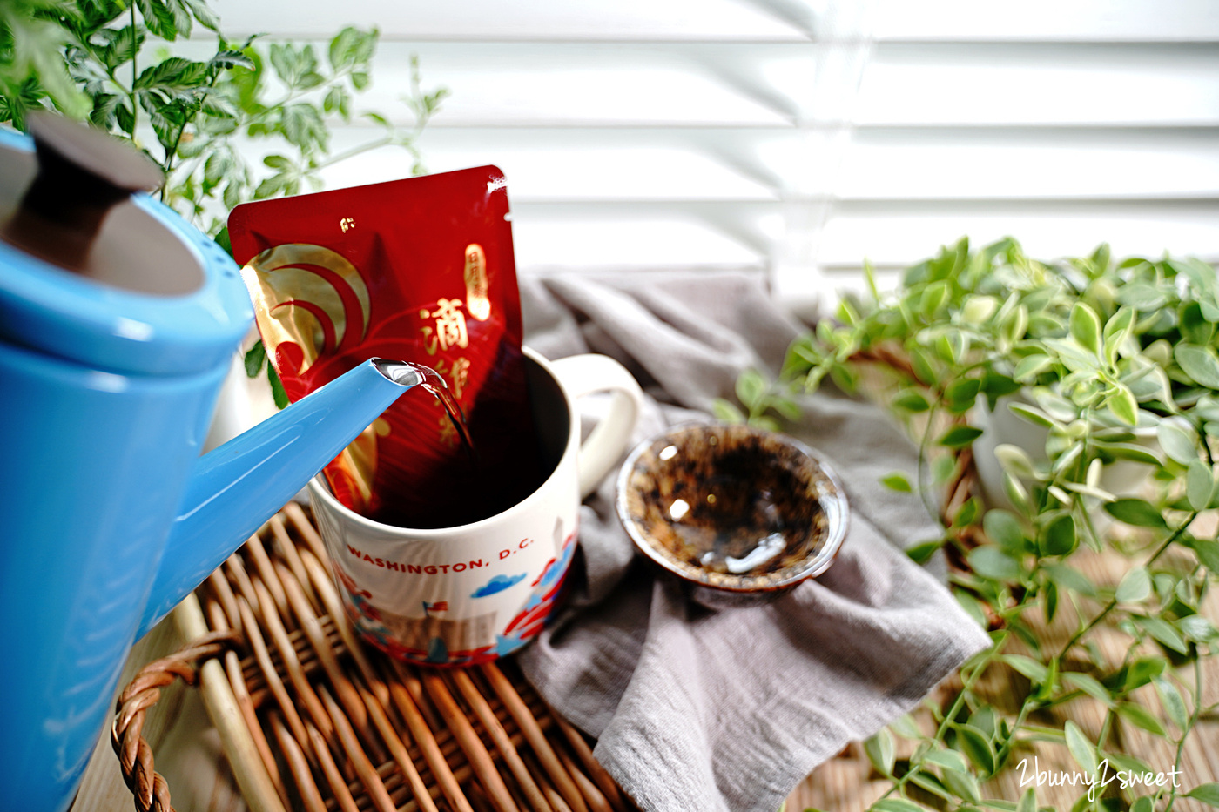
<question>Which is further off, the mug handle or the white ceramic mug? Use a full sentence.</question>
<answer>Of the two, the mug handle and the white ceramic mug, the farther is the mug handle.</answer>
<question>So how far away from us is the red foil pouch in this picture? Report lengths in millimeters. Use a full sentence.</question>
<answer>From the lens, the red foil pouch is about 324 millimeters away.</answer>
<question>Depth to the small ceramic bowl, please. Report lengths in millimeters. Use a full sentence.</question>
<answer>The distance from the camera to the small ceramic bowl is 413 millimeters.</answer>
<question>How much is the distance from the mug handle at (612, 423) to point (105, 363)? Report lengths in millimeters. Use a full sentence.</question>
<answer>In the real scene, the mug handle at (612, 423) and point (105, 363) are separated by 220 millimeters, point to point.</answer>
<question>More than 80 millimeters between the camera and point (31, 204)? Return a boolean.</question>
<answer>True</answer>
